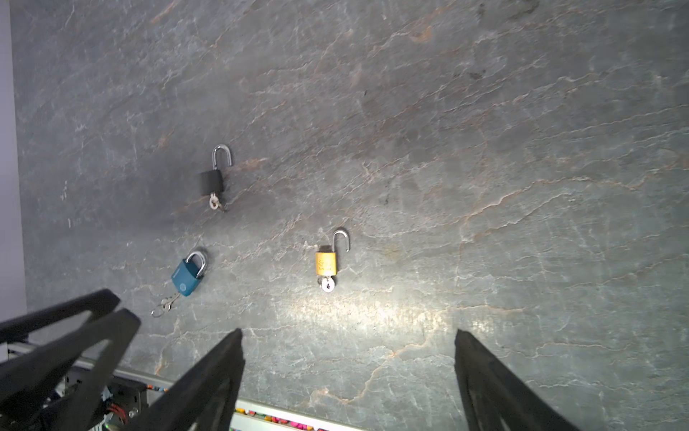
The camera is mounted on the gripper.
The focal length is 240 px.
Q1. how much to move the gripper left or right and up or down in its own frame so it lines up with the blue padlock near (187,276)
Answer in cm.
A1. left: 22.0 cm; down: 14.2 cm

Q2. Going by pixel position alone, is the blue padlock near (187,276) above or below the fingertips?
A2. above

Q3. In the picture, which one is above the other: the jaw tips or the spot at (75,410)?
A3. the jaw tips

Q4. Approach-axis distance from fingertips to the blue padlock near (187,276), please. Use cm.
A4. ~19.9 cm

